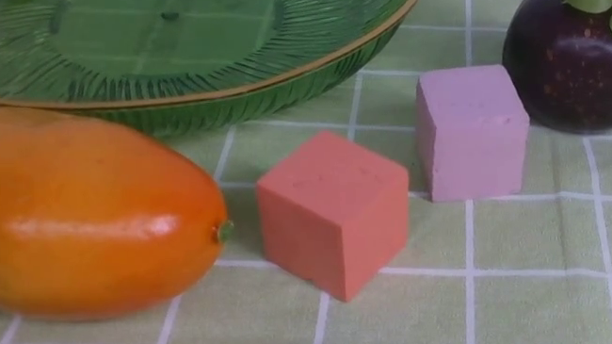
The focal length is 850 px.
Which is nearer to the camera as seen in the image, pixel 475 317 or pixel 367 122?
pixel 475 317

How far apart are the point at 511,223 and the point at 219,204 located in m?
0.106

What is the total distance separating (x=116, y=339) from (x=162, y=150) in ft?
0.202

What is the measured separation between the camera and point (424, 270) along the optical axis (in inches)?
11.23

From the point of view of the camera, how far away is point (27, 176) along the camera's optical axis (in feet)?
0.816

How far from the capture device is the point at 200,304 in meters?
0.283

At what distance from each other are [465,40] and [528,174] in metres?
0.099

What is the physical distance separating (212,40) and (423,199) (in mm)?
142

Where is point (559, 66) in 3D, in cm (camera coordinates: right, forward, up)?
(9.3, 30.8, 3.9)

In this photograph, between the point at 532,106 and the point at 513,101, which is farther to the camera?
the point at 532,106

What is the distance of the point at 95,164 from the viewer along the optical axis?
0.252 m

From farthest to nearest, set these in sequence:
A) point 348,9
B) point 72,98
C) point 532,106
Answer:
point 348,9 → point 72,98 → point 532,106

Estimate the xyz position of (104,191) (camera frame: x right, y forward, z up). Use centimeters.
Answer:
(-5.5, 24.7, -0.6)

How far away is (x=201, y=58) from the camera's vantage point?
39.1 centimetres

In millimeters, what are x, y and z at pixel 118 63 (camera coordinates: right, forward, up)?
(-82, 393, 47)

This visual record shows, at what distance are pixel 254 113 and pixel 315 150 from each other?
0.059 meters

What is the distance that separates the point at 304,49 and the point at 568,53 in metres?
0.128

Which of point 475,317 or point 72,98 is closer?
point 475,317

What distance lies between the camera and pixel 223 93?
12.33 inches

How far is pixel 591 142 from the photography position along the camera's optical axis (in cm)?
32.8

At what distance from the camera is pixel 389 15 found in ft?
1.201

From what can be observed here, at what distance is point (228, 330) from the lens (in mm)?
274

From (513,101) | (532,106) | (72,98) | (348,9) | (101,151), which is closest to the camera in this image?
(101,151)
